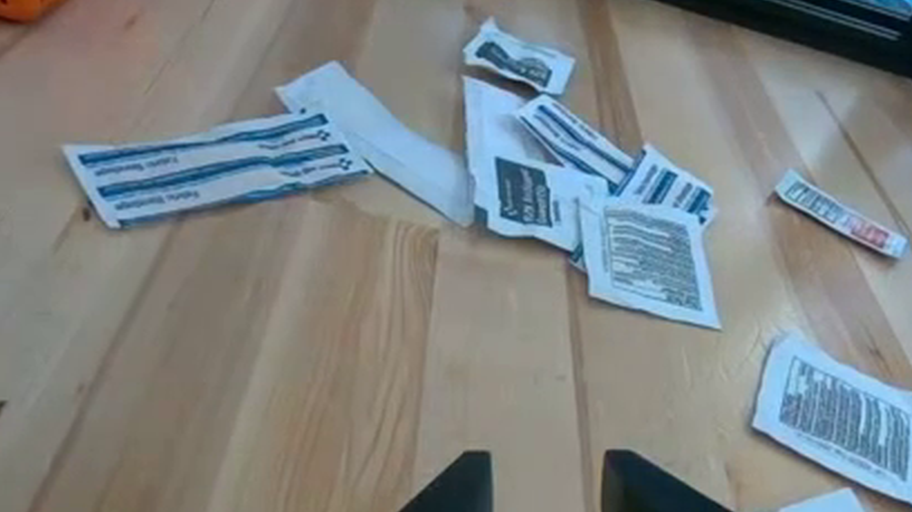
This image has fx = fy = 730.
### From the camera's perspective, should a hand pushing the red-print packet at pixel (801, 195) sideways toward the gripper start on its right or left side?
right

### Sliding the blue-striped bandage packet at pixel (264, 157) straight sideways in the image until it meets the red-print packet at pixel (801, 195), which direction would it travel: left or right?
right

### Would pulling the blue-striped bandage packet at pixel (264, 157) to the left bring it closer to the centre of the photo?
no

